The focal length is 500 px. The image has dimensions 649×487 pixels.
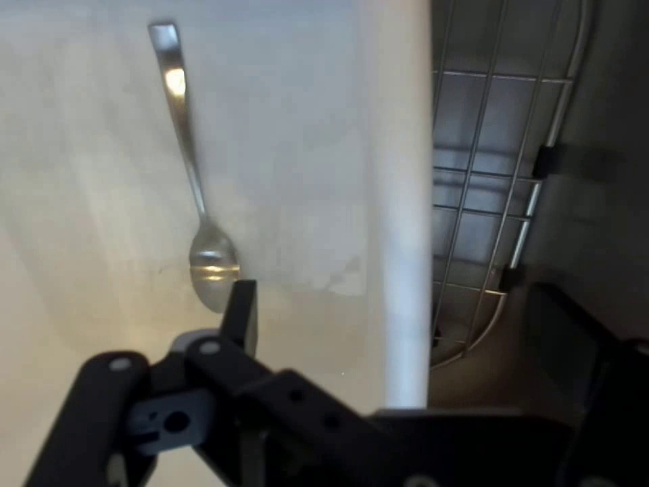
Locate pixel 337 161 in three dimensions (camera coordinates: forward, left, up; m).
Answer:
(0.308, -0.008, 0.051)

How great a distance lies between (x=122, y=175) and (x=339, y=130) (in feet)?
0.491

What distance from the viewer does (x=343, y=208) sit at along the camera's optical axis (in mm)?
323

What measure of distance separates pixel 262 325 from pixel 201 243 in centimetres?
8.1

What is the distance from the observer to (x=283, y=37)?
0.905 ft

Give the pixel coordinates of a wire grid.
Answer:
(489, 168)

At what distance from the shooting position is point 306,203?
0.326 metres

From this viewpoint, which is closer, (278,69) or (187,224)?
(278,69)

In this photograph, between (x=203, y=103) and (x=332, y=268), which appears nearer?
(x=203, y=103)

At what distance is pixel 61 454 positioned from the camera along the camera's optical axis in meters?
0.079

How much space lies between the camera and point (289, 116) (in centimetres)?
29.9

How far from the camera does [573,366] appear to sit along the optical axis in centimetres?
13.6

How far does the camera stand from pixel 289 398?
0.294ft

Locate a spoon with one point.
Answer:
(214, 264)

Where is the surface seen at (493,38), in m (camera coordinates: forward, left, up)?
(0.292, -0.096, 0.118)

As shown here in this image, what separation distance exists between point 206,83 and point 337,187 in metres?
0.102

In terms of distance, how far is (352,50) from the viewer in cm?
27.3

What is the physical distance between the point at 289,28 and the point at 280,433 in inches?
9.50

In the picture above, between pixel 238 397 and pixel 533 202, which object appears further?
pixel 533 202
